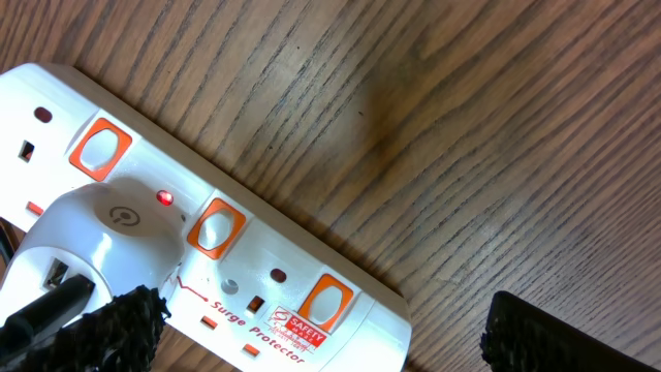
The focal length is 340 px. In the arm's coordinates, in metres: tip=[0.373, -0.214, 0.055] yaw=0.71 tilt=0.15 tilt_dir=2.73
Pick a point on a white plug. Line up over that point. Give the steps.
White plug: pixel (89, 243)
Going straight down, the gripper lands at: (337, 222)
Gap right in the picture ≈ -0.073 m
Gap up in the picture ≈ 0.013 m (measured parallel to the ground, though from here the point appears below the landing spot)
Picture right, in the arm's axes = (cos(yaw), sin(yaw)) = (cos(0.71), sin(0.71)) = (0.758, 0.652)
Picture up, in the arm's axes = (-sin(yaw), cos(yaw)) = (-0.652, 0.758)
Move = gap right · picture right + gap up · picture up = -0.073 · (0.758, 0.652) + 0.013 · (-0.652, 0.758) = (-0.064, -0.038) m
Target = tip + move = (0.373, -0.214) + (-0.064, -0.038) = (0.309, -0.252) m
Length of the move = √((-0.064)² + (-0.038)²) = 0.074 m
Lined up to begin with (within 0.02 m)? 0.074 ≥ 0.02, so no
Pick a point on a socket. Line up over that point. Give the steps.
Socket: pixel (258, 257)
Going straight down, the gripper lands at: (337, 222)
Gap right in the picture ≈ -0.031 m
Gap up in the picture ≈ -0.008 m
Picture right, in the arm's axes = (cos(yaw), sin(yaw)) = (cos(0.71), sin(0.71)) = (0.758, 0.652)
Picture up, in the arm's axes = (-sin(yaw), cos(yaw)) = (-0.652, 0.758)
Move = gap right · picture right + gap up · picture up = -0.031 · (0.758, 0.652) + (-0.008) · (-0.652, 0.758) = (-0.018, -0.026) m
Target = tip + move = (0.373, -0.214) + (-0.018, -0.026) = (0.355, -0.240) m
Length of the move = √((-0.018)² + (-0.026)²) = 0.032 m
Lined up to begin with (within 0.02 m)? 0.032 ≥ 0.02, so no
